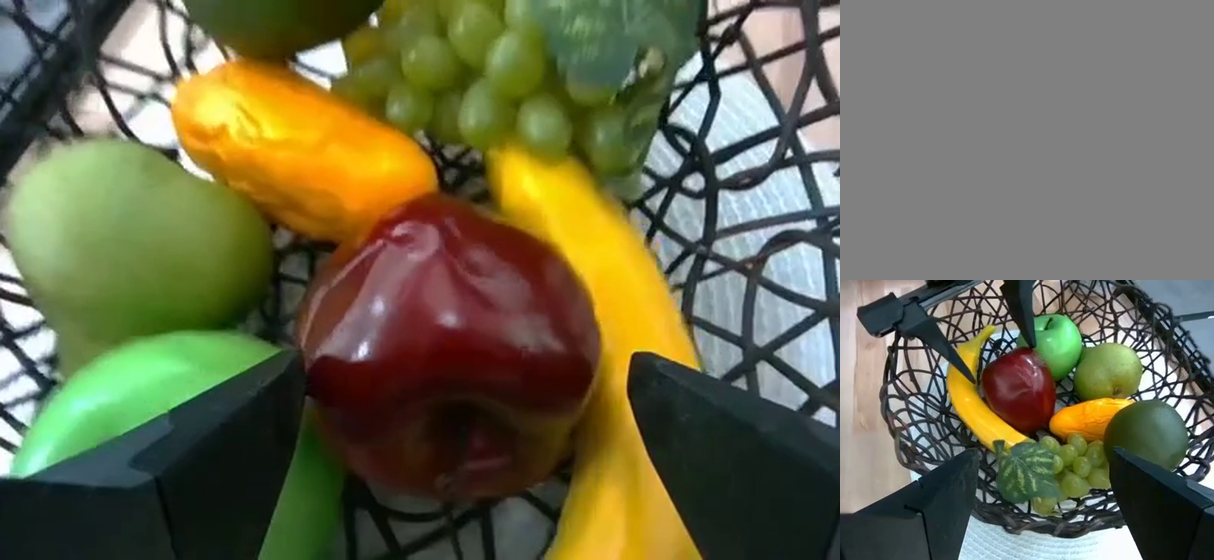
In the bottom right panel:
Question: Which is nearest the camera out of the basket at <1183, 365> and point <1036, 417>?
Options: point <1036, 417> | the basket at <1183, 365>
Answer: point <1036, 417>

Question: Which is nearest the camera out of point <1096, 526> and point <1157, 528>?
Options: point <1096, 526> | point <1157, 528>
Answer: point <1157, 528>

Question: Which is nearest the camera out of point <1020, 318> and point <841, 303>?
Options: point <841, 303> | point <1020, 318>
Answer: point <1020, 318>

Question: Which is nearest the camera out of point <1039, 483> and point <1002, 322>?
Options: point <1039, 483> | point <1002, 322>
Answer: point <1039, 483>

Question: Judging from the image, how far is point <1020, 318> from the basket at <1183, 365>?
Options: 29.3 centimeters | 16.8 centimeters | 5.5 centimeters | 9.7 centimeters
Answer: 29.3 centimeters

